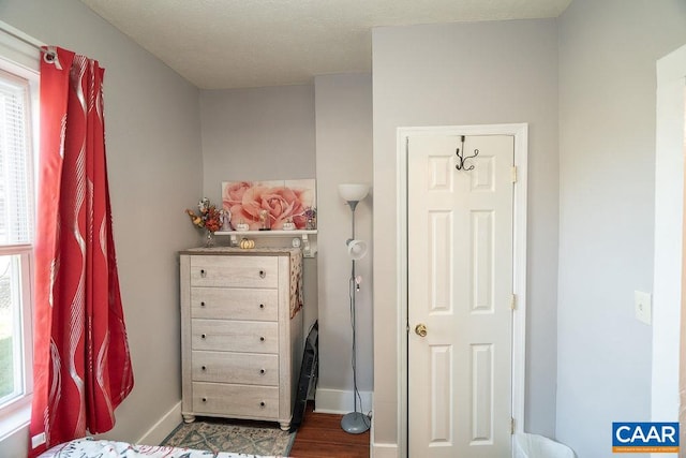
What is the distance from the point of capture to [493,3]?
5.17 feet

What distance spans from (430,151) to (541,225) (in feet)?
2.51

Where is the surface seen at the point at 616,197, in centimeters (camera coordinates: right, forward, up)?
(117, 127, 13)

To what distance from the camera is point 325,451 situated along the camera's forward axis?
204cm

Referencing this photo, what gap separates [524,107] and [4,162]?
2566 mm

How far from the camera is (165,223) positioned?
7.18 ft

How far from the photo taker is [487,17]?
1688 mm

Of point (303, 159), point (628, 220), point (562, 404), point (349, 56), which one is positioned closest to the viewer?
point (628, 220)

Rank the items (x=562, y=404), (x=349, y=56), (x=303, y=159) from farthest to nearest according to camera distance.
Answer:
(x=303, y=159) → (x=349, y=56) → (x=562, y=404)

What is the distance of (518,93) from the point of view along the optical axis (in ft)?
5.61

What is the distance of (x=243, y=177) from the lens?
2.67 metres

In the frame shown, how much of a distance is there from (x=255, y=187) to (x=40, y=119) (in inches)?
57.8

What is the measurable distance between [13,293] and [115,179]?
28.5 inches

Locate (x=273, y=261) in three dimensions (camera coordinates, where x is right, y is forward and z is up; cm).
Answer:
(-50, 217, -23)

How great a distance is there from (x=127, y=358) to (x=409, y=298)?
1.64 meters

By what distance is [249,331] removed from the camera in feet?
7.22

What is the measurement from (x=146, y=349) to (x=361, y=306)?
1541 mm

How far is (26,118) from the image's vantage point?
1356 mm

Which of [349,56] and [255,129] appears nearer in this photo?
[349,56]

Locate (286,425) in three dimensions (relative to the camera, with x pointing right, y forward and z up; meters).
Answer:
(-0.41, 2.19, -1.44)

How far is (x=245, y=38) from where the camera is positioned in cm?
187

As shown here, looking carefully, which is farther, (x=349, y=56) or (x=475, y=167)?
(x=349, y=56)

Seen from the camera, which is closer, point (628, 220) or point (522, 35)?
point (628, 220)
